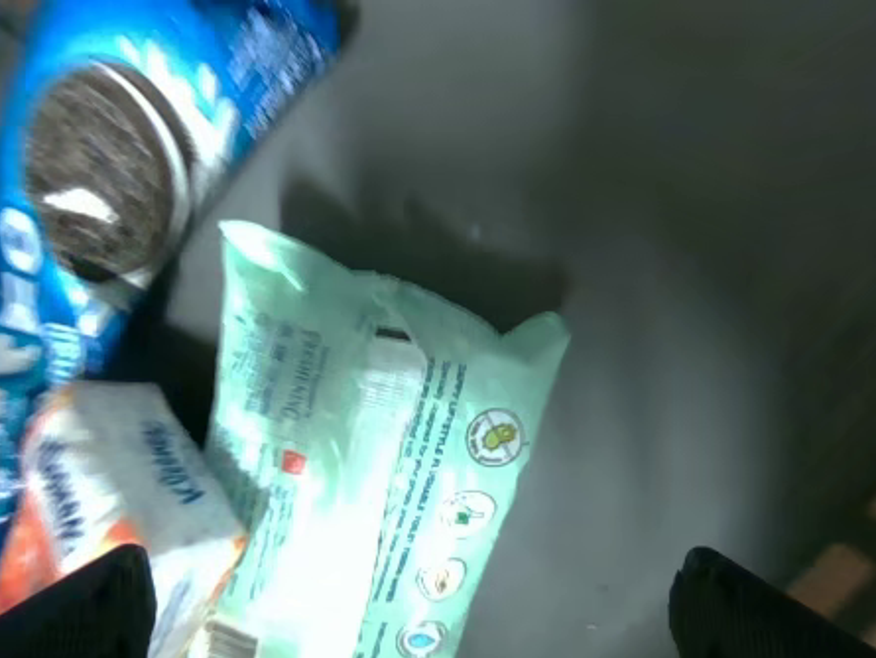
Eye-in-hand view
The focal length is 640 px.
Prompt: After turning this image a quarter turn clockwise, is the orange-and-white packet at [97, 491] below or above the pale green packet at [363, 491]?
Response: above

Prompt: Which is horizontally closer to the image's left edge, the barcode at [231, 651] or the pale green packet at [363, 491]?
Response: the barcode

Prompt: Seen by the camera, which item is not farther left, the barcode at [231, 651] or the blue cookie pack at [32, 296]?
Response: the barcode

Prompt: If this image loads line by line from the bottom up, which of the barcode at [231, 651] or the pale green packet at [363, 491] appears on screen first?
Response: the barcode

